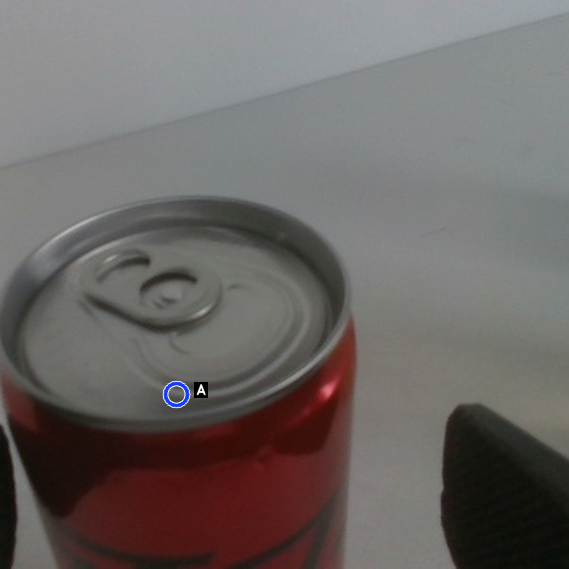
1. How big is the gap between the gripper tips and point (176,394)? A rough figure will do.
~3 centimetres
